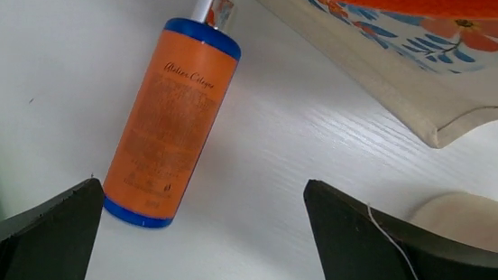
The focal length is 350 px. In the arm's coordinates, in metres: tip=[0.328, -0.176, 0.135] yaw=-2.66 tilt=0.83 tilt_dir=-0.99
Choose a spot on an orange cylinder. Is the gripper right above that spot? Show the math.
Orange cylinder: pixel (173, 129)
Going straight down, the gripper lands at: (224, 163)
Gap right in the image ≈ -0.029 m
Gap up in the image ≈ 0.026 m
Image right, in the arm's axes = (cos(yaw), sin(yaw)) = (cos(-2.66), sin(-2.66)) = (-0.886, -0.463)
Image up, in the arm's axes = (-sin(yaw), cos(yaw)) = (0.463, -0.886)
Move = gap right * image right + gap up * image up = -0.029 * (-0.886, -0.463) + 0.026 * (0.463, -0.886) = (0.038, -0.010) m
Goal = tip + move = (0.328, -0.176) + (0.038, -0.010) = (0.366, -0.186) m
Distance to move = sqrt(0.038^2 + (-0.010)^2) = 0.039 m
Lined up (within 0.02 m)? 0.039 >= 0.02, so no
